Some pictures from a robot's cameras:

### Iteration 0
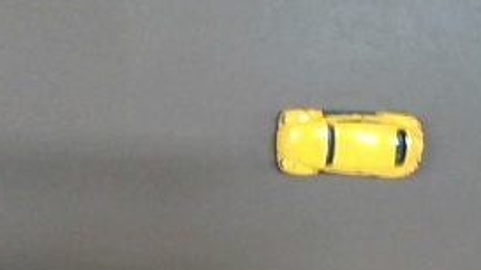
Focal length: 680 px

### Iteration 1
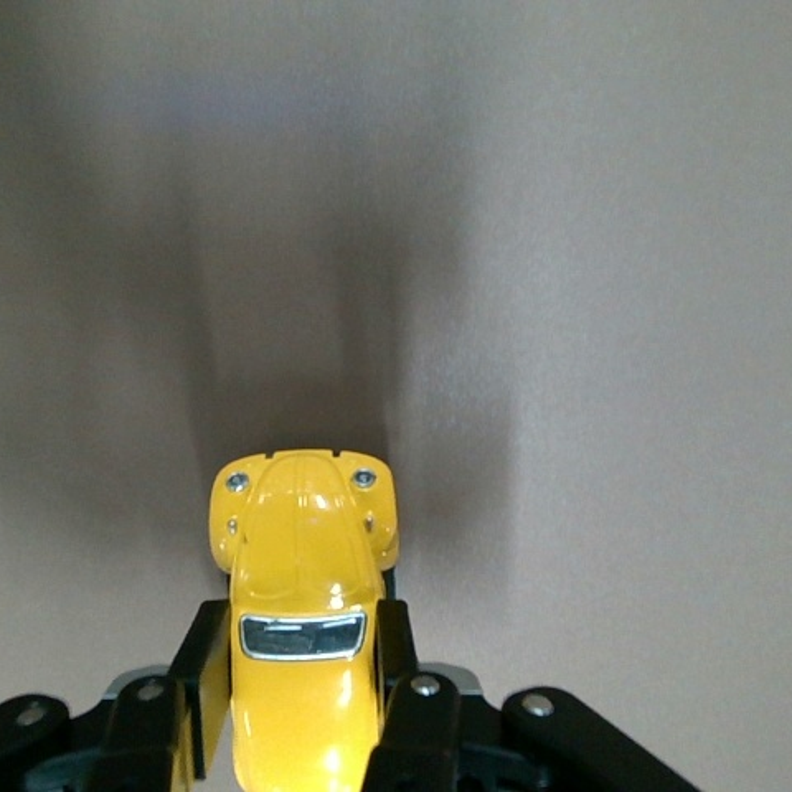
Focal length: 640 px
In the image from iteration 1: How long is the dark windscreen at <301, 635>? Estimated 1.0 inches.
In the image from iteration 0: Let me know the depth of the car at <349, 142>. Around 18.3 inches.
